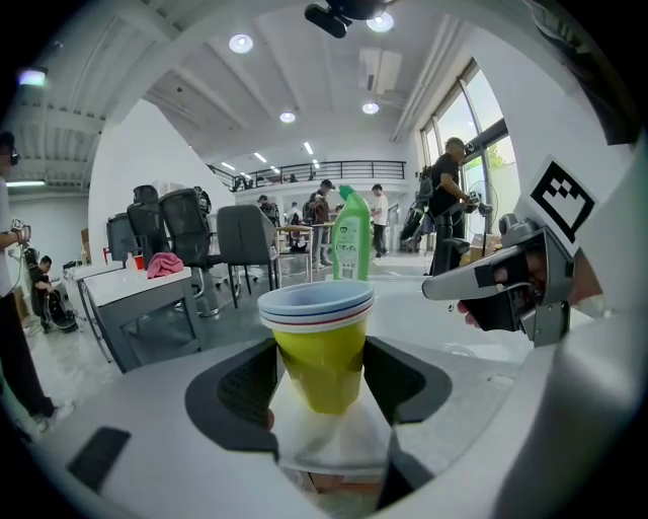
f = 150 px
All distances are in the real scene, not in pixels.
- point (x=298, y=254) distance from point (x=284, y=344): 145cm.
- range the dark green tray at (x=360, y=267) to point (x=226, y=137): No dark green tray visible.
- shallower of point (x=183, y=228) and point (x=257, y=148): Point (x=183, y=228).
